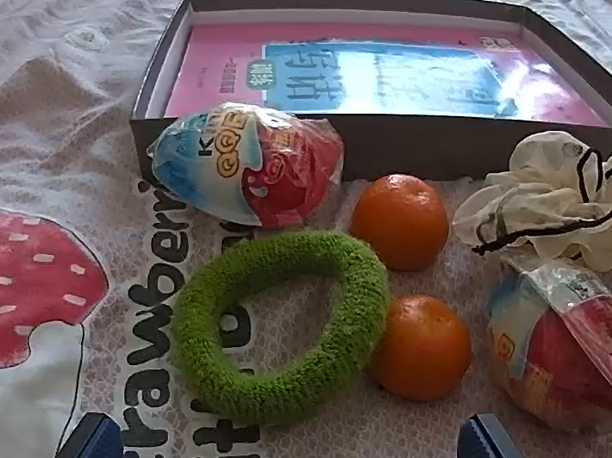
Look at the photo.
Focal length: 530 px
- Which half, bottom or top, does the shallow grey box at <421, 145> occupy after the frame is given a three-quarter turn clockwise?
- Top.
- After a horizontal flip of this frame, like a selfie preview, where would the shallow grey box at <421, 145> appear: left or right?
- Left.
